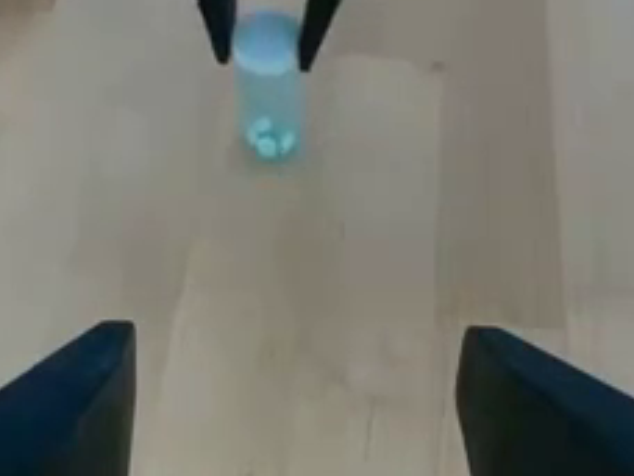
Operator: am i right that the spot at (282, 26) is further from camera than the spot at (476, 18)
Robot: No
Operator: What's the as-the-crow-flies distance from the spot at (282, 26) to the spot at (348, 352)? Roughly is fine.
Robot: 0.12 m
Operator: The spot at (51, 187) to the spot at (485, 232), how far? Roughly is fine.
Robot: 0.18 m
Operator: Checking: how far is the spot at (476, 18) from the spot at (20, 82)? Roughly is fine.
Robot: 0.21 m
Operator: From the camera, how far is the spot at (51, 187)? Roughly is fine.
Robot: 0.36 m
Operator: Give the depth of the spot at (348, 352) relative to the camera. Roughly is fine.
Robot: 0.33 m
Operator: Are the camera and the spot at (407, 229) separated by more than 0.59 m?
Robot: No
